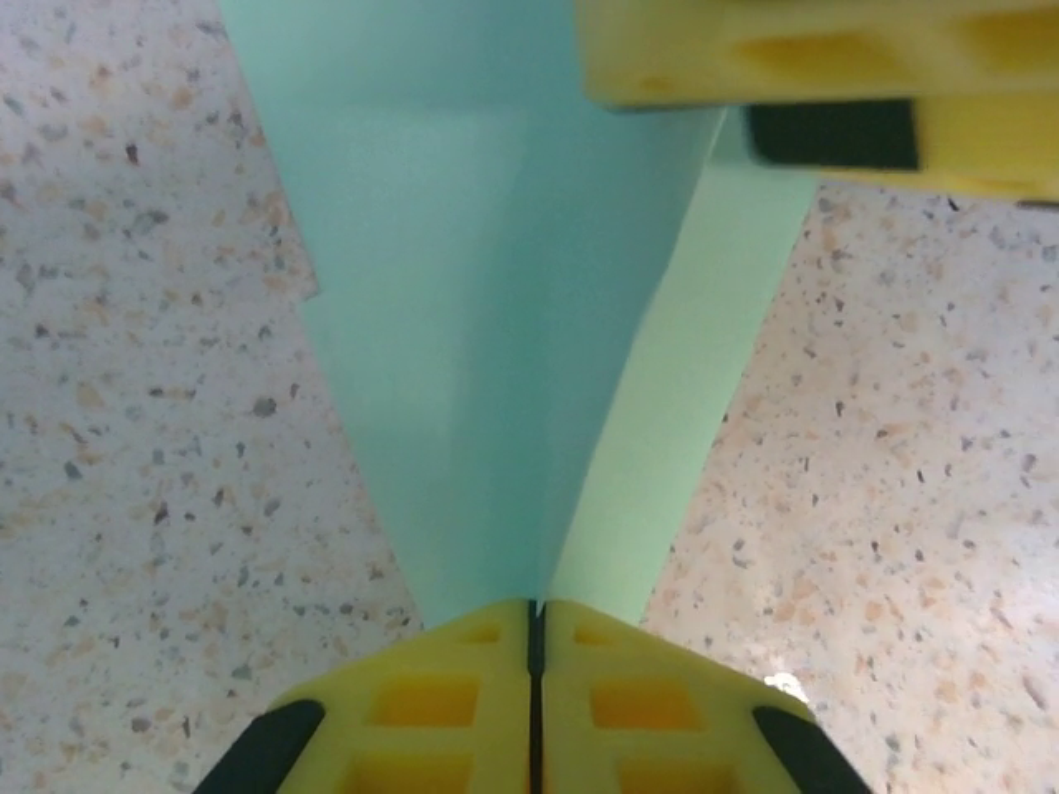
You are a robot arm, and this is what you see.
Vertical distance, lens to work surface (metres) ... 0.108
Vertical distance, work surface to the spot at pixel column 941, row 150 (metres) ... 0.044
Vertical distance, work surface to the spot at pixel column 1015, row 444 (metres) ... 0.000
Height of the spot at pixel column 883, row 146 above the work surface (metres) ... 0.040
